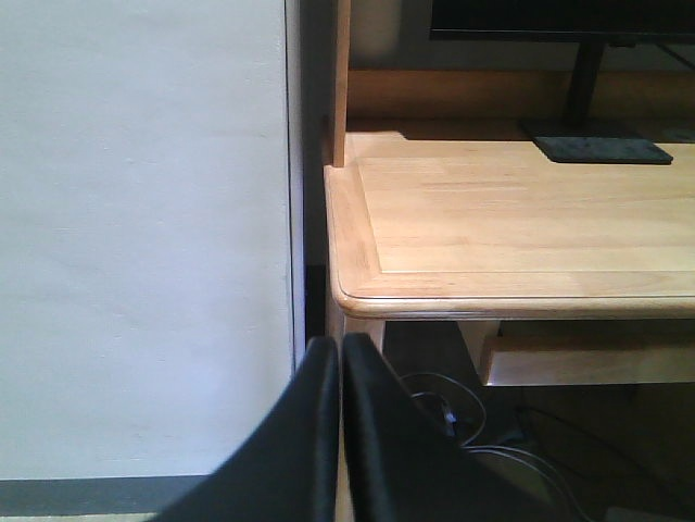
Of the spot at pixel (323,506) and the spot at pixel (70,157), the lower depth value goes to the spot at pixel (323,506).
Comparing the spot at pixel (366,172) with the spot at pixel (523,303), the nearer to the camera is the spot at pixel (523,303).
The pale wall at (141,218) lies at roughly 73.8 centimeters from the camera.
A string stretched from the pale wall at (141,218) to the spot at pixel (535,322) would measure 52.0 centimeters.
As the crow flies, the spot at pixel (375,333) to the spot at pixel (523,303) is 13.5 centimeters.
